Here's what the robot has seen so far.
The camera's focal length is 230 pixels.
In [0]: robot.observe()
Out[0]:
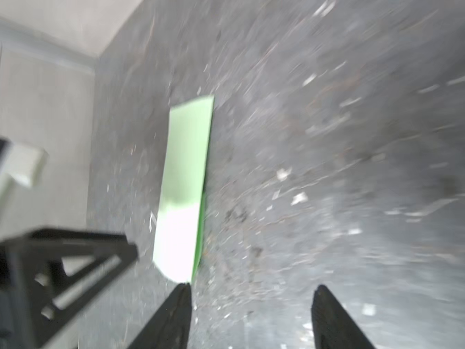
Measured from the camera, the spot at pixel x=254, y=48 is 0.227 metres away.
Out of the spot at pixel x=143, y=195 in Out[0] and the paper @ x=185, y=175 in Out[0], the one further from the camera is the spot at pixel x=143, y=195 in Out[0].
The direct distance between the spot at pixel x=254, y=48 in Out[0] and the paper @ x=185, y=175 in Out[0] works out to 0.164 metres.
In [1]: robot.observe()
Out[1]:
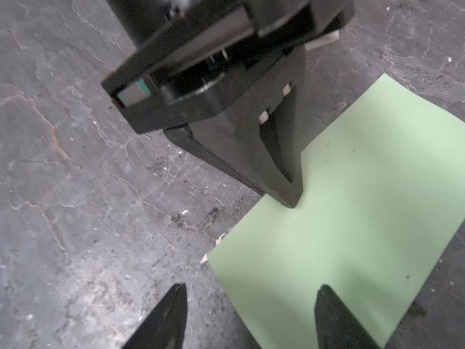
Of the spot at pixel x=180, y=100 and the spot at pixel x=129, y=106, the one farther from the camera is the spot at pixel x=129, y=106.
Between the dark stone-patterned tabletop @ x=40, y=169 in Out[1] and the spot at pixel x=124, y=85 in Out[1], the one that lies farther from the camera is the dark stone-patterned tabletop @ x=40, y=169 in Out[1].
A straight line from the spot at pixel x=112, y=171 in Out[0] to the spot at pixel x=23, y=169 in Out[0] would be 0.305 metres long.
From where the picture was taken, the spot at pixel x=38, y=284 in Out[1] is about 0.148 metres away.
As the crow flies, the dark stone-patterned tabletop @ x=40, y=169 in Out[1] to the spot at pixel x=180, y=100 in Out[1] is 0.152 metres.
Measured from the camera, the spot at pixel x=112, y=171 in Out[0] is 0.496 metres away.
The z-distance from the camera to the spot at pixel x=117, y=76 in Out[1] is 0.090 metres.
